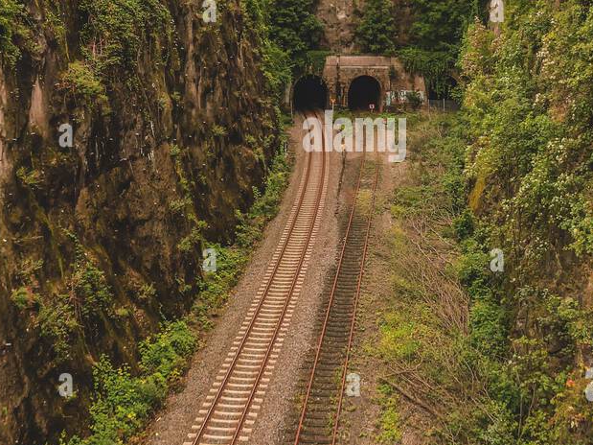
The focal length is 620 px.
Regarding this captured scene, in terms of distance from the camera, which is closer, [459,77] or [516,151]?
[516,151]

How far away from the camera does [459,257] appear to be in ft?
78.7

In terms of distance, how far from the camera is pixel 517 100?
64.2 ft

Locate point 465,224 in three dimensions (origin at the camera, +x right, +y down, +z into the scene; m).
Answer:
(7.17, 0.08, 25.83)

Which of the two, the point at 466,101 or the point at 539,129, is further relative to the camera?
the point at 466,101

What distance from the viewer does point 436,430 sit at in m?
16.2

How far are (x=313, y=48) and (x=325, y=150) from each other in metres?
9.00

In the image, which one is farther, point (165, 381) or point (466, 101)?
point (466, 101)

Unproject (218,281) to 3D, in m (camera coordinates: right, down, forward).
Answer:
(-2.80, 2.14, 23.81)

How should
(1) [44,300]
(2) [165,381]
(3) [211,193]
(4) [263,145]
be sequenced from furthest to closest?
(4) [263,145]
(3) [211,193]
(2) [165,381]
(1) [44,300]

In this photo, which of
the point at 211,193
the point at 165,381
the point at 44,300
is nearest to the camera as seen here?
the point at 44,300

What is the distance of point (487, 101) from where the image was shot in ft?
78.9

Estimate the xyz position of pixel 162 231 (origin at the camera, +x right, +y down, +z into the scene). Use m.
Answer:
(-4.45, 0.26, 21.67)

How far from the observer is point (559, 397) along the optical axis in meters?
14.1

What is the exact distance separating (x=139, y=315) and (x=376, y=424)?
795 cm

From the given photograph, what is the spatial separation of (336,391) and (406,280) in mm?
6039

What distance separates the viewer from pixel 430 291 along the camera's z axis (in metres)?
22.1

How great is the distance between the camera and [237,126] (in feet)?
97.7

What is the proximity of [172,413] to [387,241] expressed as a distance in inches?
467

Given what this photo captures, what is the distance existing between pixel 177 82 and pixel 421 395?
14.0 m

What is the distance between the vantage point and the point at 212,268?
2407 cm

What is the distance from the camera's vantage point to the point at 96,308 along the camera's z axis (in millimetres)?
17641

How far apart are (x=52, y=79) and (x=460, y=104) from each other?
96.6 ft
